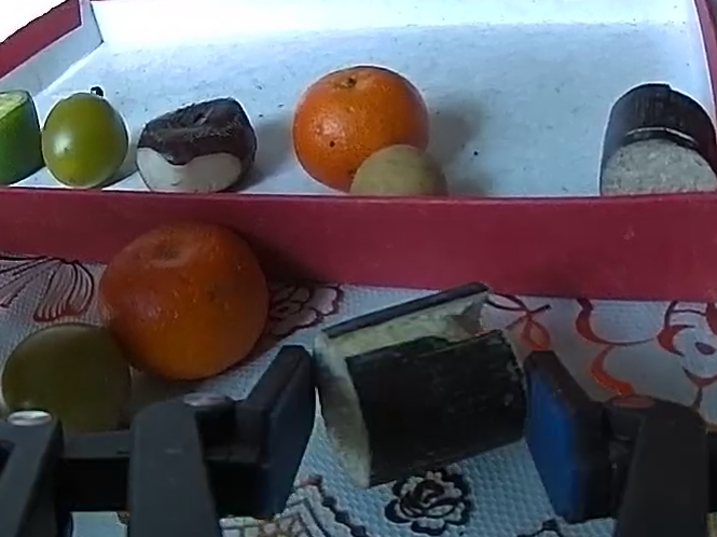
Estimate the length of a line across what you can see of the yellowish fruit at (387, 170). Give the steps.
True span ≈ 2.3 cm
Endpoints: (357, 170), (441, 170)
Apparent span = 441 − 357 = 84 px
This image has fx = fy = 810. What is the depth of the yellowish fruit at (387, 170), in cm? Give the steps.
Depth = focal length × true span / apparent span = 810 × 2.3 / 84 = 22.2 cm
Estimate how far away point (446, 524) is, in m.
0.154
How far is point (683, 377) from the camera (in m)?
0.175
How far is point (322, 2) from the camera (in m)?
0.377
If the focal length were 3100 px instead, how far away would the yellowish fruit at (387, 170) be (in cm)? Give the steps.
Depth = focal length × true span / apparent span = 3100 × 2.3 / 84 = 84.9 cm
